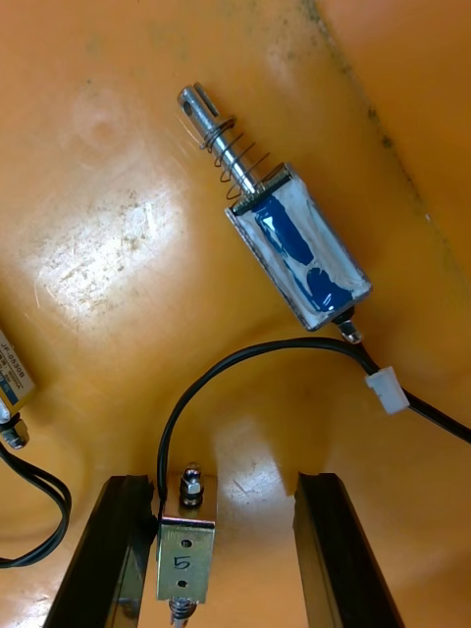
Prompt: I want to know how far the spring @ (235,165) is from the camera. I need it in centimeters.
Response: Roughly 7.6 centimeters

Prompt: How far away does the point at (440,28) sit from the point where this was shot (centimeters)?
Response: Roughly 7.6 centimeters

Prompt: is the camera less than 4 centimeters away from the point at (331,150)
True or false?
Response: False

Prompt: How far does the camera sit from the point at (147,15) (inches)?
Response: Roughly 3.0 inches

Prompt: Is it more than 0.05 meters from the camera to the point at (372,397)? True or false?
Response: True

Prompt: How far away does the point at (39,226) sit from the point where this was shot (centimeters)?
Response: Roughly 8.7 centimeters

